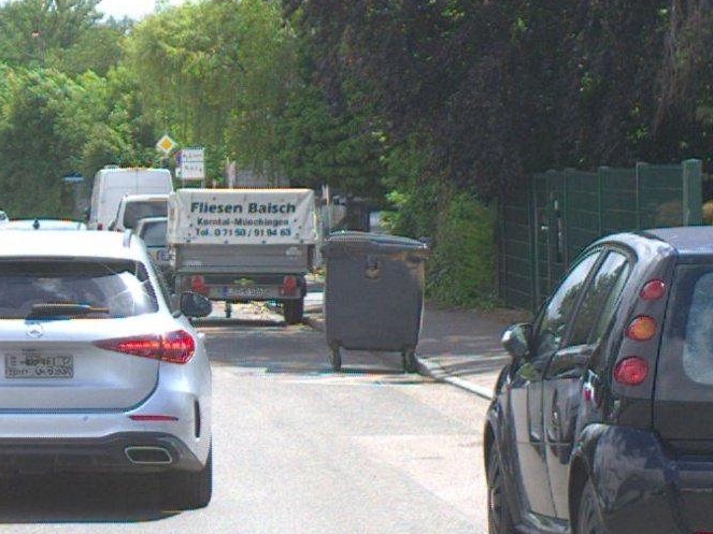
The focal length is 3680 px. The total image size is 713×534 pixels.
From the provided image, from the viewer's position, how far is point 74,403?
17606 mm

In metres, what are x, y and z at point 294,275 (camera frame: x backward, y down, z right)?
(-48.97, 0.11, -0.83)

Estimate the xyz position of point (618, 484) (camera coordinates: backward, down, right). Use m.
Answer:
(-13.94, 0.81, 0.98)

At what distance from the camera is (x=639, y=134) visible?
41.7 metres

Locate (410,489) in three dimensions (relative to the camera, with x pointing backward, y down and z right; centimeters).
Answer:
(-2025, 121, 30)

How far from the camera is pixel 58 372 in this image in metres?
17.8

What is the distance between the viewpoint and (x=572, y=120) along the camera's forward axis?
42.4 meters

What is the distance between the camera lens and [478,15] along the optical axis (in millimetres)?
45121

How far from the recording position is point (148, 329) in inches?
696

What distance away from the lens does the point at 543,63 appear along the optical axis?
4342cm

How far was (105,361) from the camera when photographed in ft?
58.4

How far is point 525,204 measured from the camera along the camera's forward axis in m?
45.6
